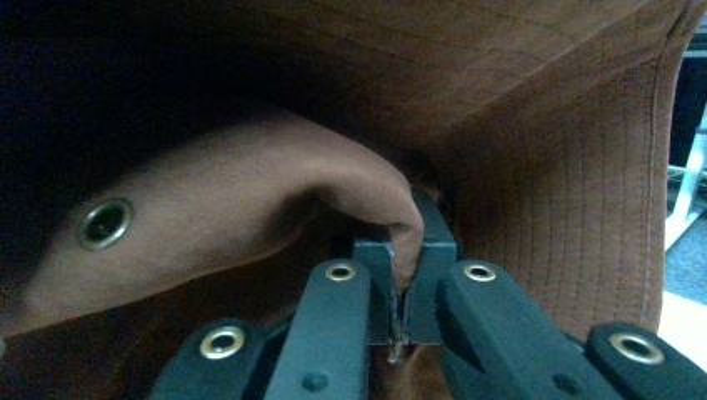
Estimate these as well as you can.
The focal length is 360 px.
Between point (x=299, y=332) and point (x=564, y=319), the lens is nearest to point (x=299, y=332).
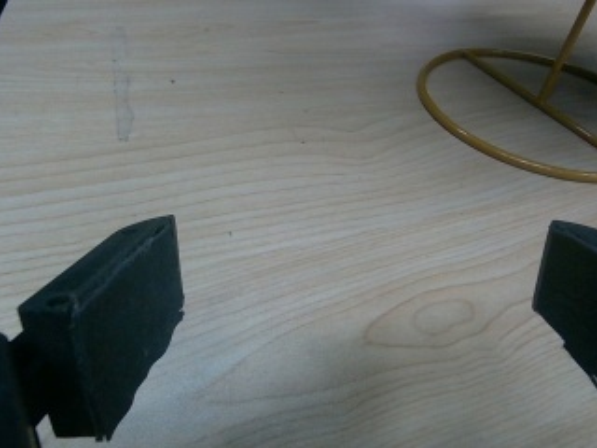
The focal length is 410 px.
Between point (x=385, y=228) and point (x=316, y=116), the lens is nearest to point (x=385, y=228).
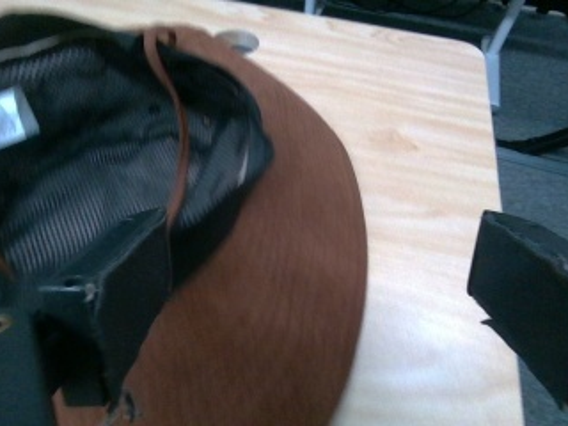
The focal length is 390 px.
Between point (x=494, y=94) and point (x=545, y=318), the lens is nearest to point (x=545, y=318).
